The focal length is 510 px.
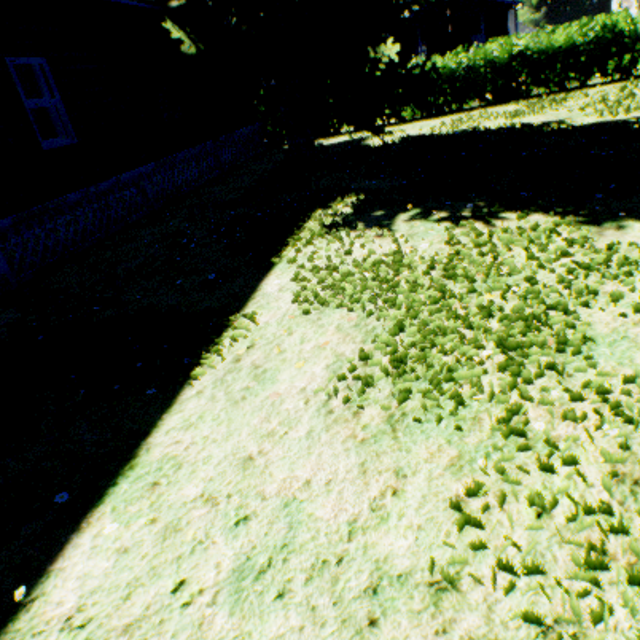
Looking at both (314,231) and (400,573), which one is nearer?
(400,573)

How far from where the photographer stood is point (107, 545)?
9.82 feet

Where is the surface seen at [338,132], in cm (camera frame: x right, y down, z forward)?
(82, -796, 2136)

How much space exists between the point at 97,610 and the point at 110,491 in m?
0.91

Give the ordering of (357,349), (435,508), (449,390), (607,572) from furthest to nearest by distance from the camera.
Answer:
1. (357,349)
2. (449,390)
3. (435,508)
4. (607,572)

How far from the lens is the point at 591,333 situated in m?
3.81

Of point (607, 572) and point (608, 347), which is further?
point (608, 347)

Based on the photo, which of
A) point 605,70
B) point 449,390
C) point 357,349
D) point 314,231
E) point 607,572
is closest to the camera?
point 607,572

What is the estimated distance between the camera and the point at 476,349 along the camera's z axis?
13.0 ft

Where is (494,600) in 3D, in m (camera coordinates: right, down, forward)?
(0.75, 1.19, 2.18)

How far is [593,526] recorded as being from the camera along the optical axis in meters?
2.38

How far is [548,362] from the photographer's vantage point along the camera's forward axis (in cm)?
350

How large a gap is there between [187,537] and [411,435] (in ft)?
4.73

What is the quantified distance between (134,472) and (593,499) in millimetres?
2811

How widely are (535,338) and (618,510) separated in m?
1.59

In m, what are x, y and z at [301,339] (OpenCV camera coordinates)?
(-0.16, 0.18, 4.78)

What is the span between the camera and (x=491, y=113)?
1690 cm

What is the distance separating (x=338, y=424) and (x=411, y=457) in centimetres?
63

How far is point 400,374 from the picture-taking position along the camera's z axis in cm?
383

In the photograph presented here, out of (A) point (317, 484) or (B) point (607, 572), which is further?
(A) point (317, 484)

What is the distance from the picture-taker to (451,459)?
298cm

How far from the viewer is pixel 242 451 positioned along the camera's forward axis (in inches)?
137

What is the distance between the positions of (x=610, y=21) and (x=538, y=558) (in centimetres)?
2187
